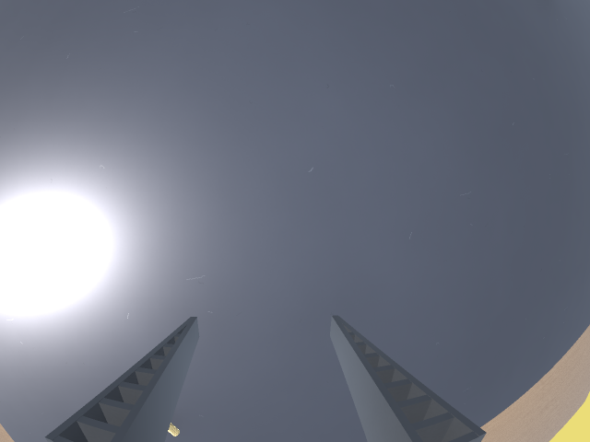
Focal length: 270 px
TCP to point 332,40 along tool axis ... 13 millimeters.
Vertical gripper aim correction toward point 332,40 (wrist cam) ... Up.
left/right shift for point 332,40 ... Right 36 millimeters.
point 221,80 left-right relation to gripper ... Left.
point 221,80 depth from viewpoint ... 121 millimeters.
